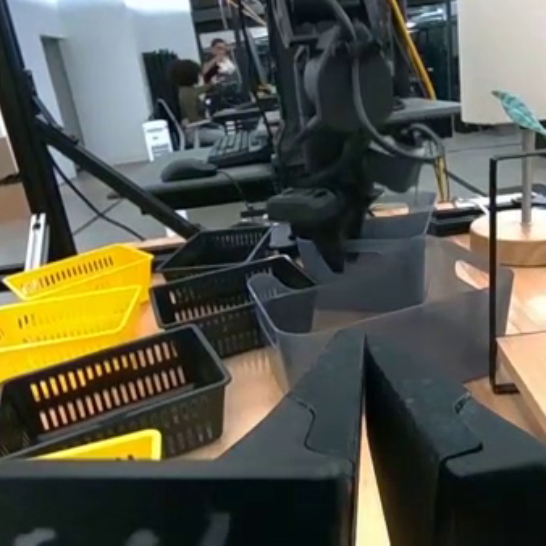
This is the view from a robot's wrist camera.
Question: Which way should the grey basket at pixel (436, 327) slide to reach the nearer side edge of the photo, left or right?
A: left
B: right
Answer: B: right

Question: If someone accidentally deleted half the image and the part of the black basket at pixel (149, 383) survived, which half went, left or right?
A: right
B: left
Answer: A: right

